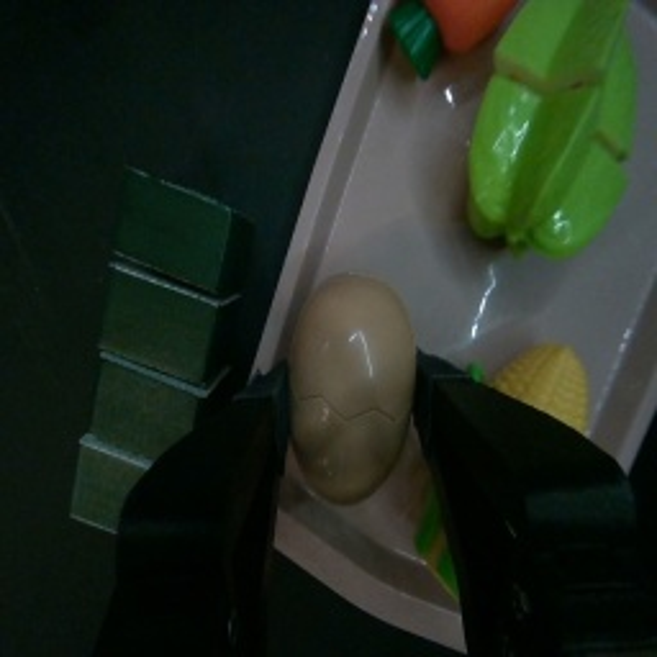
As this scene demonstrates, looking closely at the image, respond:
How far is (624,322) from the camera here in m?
0.21

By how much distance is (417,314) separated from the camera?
0.21 metres

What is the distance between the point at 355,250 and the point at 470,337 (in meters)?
0.07

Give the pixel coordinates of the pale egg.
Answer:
(350, 388)

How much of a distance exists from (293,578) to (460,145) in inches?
7.89

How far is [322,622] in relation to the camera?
22.9cm

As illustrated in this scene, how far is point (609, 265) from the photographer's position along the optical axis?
213 mm

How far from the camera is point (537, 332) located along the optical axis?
21.3cm

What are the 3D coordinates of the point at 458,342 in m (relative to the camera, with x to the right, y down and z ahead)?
(0.067, 0.006, 0.213)

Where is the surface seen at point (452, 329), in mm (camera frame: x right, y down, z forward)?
(65, 1, 214)

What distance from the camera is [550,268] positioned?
21.2 cm

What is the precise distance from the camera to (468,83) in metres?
0.21

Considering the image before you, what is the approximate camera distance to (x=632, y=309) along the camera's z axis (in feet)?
0.68

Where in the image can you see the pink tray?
[388, 193]
